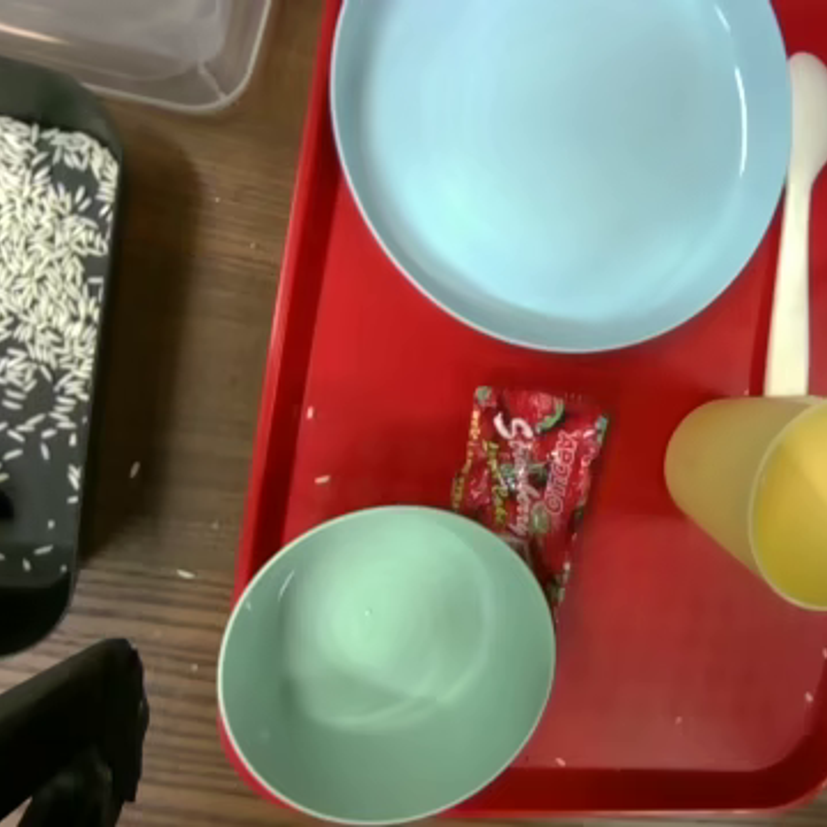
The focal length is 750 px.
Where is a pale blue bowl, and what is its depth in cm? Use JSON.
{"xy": [563, 127], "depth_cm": 29.9}
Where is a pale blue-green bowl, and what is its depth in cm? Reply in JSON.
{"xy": [389, 642], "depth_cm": 30.8}
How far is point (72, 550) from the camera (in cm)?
25.6
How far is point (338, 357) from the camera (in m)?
0.291
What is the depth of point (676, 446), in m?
0.326
